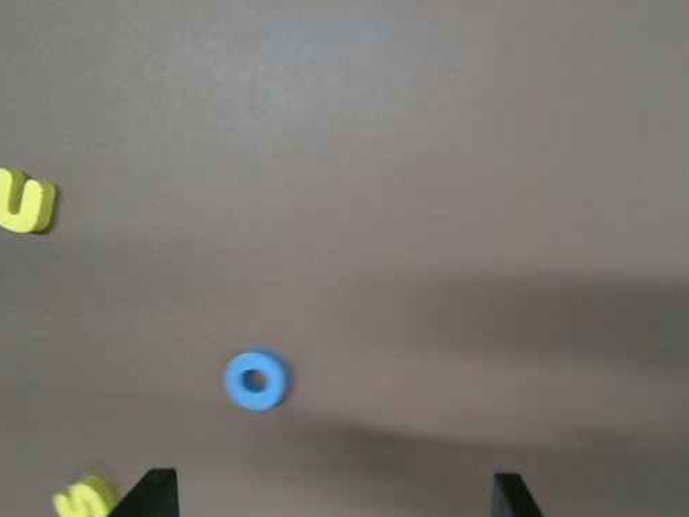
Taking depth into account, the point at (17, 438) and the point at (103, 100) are 0.163 m apart.
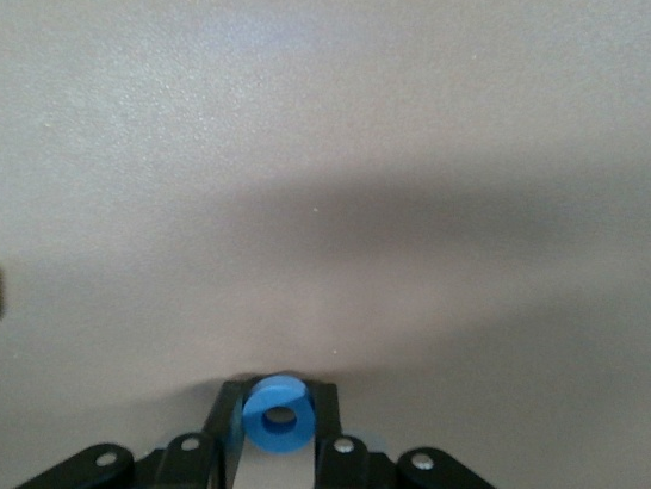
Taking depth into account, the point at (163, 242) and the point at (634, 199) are 0.155 m apart.
